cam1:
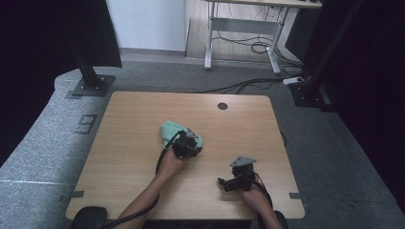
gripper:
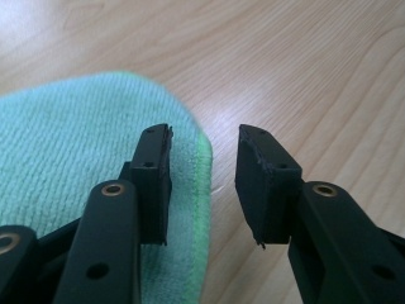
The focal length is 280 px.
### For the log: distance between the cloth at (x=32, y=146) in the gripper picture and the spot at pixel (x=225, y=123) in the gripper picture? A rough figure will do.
Somewhere around 92 mm.

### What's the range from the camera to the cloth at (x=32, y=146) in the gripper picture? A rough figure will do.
It's about 113 mm away.

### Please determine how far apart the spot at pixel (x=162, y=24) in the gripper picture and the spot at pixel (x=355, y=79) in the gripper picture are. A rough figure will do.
It comes to 121 mm.

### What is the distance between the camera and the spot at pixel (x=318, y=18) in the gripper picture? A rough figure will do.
I'd say 187 mm.

